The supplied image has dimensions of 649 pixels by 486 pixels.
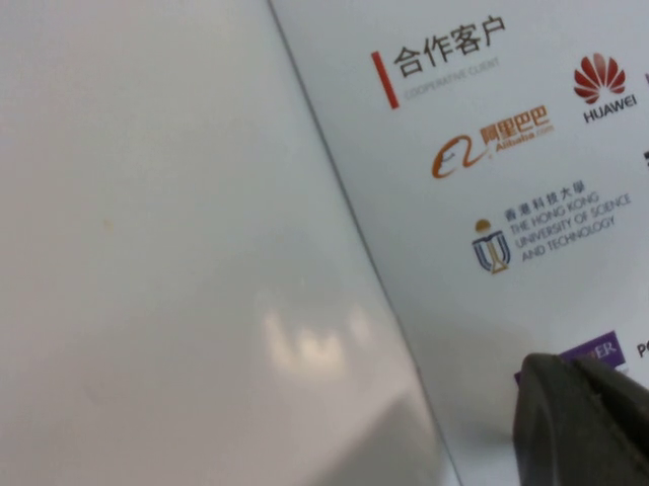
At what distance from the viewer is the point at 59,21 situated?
12.0cm

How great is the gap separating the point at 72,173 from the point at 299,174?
0.145 feet

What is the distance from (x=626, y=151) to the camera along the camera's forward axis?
13.5cm

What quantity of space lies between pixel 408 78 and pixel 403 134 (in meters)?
0.012

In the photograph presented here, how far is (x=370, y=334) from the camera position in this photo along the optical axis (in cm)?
12.9

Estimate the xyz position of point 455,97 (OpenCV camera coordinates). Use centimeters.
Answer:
(2.9, -3.3, 13.2)

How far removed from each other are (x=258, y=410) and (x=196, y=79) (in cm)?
6.8

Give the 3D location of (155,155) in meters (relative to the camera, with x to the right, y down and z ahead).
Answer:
(-0.033, -0.019, 0.122)

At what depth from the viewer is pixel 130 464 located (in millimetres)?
110

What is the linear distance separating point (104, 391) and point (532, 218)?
93mm

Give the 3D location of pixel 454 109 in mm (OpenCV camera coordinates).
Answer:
(29, -30, 132)

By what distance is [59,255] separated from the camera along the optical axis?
0.112m

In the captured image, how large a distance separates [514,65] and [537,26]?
1.0 cm

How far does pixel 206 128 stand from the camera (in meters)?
0.126

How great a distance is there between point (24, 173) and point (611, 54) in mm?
125

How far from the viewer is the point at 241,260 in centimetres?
12.2

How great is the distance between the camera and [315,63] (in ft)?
0.427

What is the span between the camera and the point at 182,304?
0.387ft
